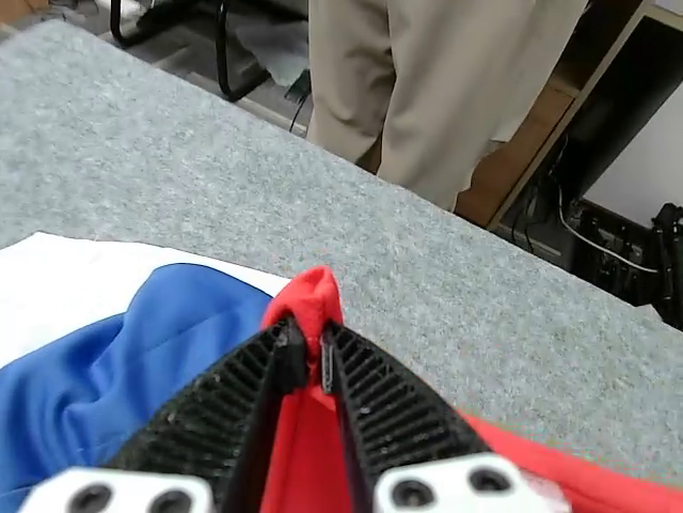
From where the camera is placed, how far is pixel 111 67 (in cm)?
47.7

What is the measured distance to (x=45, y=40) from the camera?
0.491 metres

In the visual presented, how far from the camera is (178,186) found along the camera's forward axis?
385mm

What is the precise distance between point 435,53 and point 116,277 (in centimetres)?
37.5

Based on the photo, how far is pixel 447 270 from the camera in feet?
1.221

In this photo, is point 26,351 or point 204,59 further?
point 204,59

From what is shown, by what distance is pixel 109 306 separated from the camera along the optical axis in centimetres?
30.5

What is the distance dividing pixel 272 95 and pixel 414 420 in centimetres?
147.5

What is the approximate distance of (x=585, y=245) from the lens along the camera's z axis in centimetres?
129.5

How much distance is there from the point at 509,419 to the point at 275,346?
23.3cm

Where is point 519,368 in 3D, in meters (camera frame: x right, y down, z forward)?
(0.127, 0.078, 0.324)

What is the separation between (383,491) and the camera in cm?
7.1

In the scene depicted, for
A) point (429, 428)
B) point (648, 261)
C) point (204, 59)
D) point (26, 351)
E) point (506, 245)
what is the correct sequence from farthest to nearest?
point (204, 59)
point (648, 261)
point (506, 245)
point (26, 351)
point (429, 428)

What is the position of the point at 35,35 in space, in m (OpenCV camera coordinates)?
(-0.299, -0.219, 0.494)

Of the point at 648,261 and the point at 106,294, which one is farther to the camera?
the point at 648,261

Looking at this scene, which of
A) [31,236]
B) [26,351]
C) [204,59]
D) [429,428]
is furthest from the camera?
[204,59]

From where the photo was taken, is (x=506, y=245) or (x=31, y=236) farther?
(x=506, y=245)

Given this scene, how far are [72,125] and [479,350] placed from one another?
14.68 inches

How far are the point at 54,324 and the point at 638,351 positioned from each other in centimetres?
39.1

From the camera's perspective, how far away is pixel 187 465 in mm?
80

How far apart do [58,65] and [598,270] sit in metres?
1.229

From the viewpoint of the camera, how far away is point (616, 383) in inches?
12.95

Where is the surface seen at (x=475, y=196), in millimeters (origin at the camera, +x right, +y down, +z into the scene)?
(314, -118, 1040)
